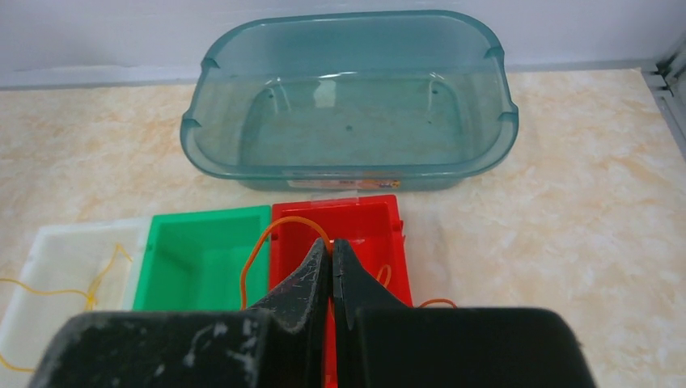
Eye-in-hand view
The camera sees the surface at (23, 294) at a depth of 32.1 cm.
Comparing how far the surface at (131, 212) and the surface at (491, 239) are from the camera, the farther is the surface at (131, 212).
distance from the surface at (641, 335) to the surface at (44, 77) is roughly 89.2 cm
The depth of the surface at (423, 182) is 38.4 cm.
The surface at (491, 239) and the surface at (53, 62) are 72.4 cm apart.
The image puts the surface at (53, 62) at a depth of 57.4 cm.
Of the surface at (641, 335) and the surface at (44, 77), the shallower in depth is the surface at (641, 335).
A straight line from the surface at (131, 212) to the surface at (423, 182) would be 36.5 cm long.
